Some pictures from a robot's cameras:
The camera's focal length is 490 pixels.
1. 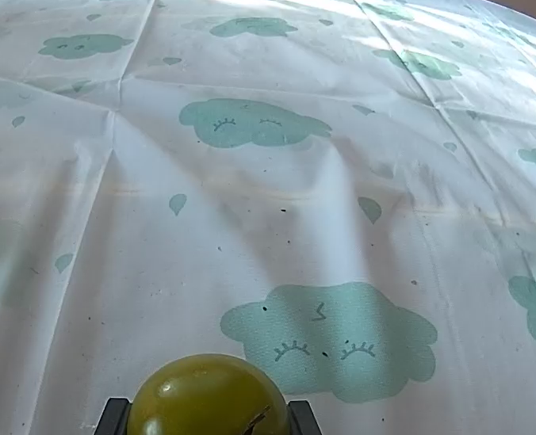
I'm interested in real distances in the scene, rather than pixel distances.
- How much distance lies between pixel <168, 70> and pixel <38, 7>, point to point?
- 19.6 centimeters.
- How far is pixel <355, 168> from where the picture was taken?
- 21.4 centimeters.
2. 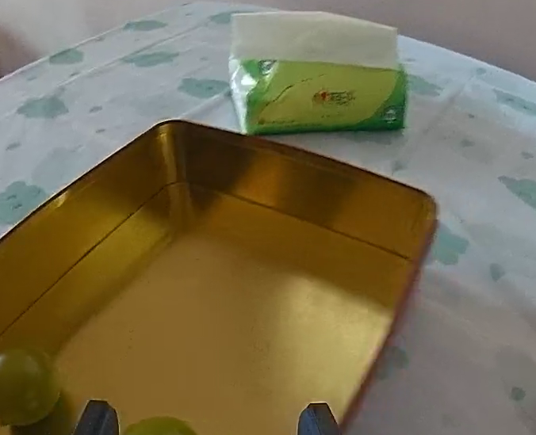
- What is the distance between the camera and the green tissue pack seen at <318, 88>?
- 36.0 centimeters.
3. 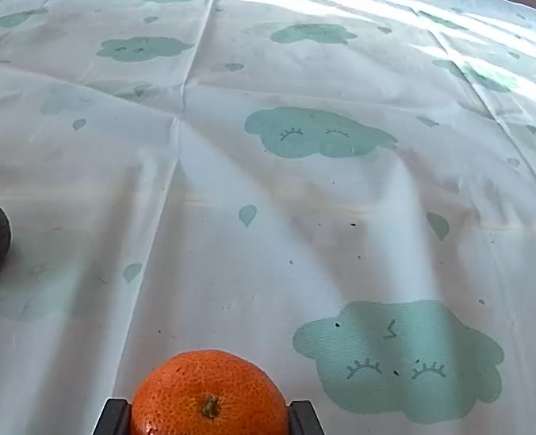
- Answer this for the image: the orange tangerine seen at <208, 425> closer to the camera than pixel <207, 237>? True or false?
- True.
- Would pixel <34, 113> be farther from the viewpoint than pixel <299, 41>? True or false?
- False.
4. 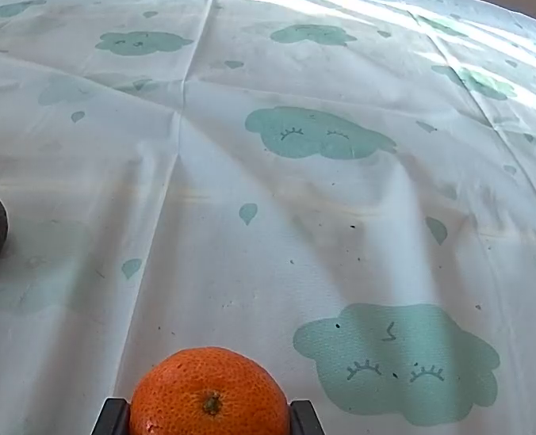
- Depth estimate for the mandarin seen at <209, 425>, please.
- 9.5 centimeters.
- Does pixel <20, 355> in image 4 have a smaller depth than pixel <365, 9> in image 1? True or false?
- True.
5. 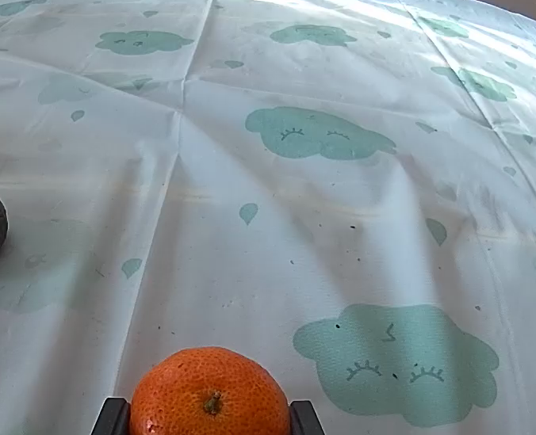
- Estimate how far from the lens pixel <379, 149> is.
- 22.7 centimeters.
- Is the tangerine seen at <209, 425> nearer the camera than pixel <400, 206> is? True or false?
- True.
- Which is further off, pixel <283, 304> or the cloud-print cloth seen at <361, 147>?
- The cloud-print cloth seen at <361, 147>.
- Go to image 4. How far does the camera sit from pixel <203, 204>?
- 18.5 centimeters.
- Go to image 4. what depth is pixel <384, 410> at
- 12.9 centimeters.
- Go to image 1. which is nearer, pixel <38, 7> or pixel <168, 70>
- Pixel <168, 70>.
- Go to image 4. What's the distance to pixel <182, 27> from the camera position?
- 32.9 centimeters.
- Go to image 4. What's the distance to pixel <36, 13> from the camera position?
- 35.9 centimeters.
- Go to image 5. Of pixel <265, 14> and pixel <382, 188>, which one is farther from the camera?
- Pixel <265, 14>.
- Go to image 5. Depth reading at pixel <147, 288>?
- 15.2 centimeters.
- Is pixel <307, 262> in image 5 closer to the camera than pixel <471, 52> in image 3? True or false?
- True.
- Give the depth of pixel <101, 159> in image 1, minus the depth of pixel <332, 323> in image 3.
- 5.2 centimeters.
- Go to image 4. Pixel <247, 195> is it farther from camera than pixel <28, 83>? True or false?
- False.
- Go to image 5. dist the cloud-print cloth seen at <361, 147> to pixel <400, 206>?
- 4.4 centimeters.
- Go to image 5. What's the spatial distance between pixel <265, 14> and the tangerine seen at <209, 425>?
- 33.9 centimeters.
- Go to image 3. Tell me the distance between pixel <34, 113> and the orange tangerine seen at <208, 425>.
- 21.2 centimeters.
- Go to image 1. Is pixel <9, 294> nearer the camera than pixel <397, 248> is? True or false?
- True.
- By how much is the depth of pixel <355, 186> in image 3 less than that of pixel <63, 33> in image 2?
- 123.1 centimeters.
